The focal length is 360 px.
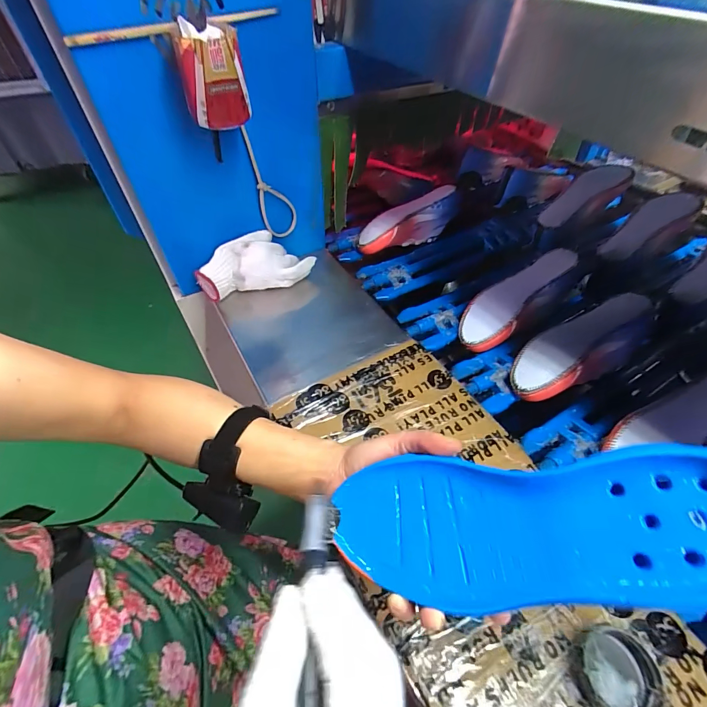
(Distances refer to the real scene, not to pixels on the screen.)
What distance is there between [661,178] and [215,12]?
1.033 m

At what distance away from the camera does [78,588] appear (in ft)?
0.896

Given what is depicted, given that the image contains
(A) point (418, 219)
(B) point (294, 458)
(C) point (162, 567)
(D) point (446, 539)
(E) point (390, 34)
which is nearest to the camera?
(D) point (446, 539)

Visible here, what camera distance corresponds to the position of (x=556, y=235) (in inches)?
29.42

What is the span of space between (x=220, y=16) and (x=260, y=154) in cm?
20.1

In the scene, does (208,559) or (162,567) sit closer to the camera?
(162,567)

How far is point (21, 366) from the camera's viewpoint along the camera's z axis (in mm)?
236

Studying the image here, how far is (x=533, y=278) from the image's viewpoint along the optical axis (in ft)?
1.949

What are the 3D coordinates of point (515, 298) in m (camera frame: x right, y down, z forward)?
(0.261, -0.088, 0.586)

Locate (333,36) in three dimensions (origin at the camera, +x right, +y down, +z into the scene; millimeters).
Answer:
(-27, -435, 500)

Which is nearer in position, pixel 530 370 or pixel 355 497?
pixel 355 497

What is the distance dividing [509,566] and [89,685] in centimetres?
28.9

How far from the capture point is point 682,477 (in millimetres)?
200

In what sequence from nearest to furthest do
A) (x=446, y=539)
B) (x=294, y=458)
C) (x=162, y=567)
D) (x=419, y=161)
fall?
(x=446, y=539) < (x=294, y=458) < (x=162, y=567) < (x=419, y=161)

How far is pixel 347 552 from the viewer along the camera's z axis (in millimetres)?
269

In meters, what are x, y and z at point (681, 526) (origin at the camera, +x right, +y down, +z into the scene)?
(0.175, 0.093, 0.195)

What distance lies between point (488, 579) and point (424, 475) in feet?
0.240

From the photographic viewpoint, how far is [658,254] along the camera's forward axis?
2.275 feet

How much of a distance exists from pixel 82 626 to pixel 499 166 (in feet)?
3.580

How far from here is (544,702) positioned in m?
0.301

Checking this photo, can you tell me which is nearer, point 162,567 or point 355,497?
point 355,497

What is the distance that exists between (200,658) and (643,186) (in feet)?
4.095

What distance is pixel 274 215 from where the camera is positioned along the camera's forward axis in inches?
24.29
